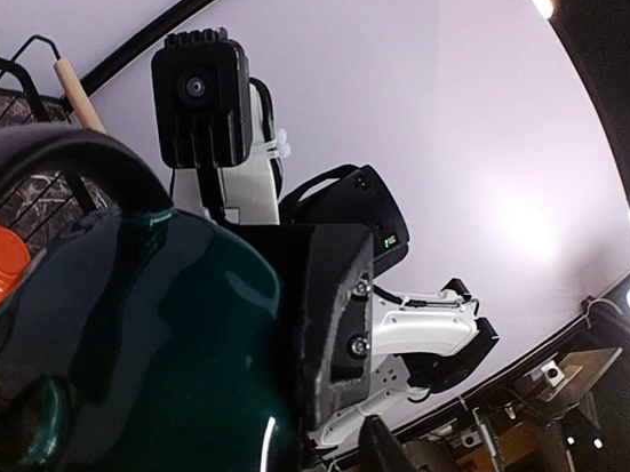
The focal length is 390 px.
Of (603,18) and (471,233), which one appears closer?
(471,233)

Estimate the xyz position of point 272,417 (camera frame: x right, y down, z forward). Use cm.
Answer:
(-0.8, 3.4, 6.7)

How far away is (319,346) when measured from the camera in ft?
0.265

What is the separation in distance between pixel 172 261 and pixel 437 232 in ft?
2.357

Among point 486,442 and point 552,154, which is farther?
point 486,442

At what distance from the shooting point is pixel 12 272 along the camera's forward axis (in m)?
0.279

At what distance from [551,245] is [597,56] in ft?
6.835

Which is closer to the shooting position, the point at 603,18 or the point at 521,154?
the point at 521,154

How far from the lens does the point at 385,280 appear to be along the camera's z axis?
0.766 metres

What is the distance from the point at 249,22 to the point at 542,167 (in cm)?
65.5

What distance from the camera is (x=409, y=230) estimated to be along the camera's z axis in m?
0.744

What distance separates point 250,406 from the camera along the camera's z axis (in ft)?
0.212

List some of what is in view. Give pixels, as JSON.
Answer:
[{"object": "mug handle", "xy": [54, 143]}]

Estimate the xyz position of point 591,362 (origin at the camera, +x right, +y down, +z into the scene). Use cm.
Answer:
(60.5, 27.8, 68.1)

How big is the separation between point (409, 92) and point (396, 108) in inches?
1.65

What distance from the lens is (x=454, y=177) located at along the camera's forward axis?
0.721 metres

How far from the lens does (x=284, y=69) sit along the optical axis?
2.267 feet

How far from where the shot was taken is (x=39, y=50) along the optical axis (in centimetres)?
48.1
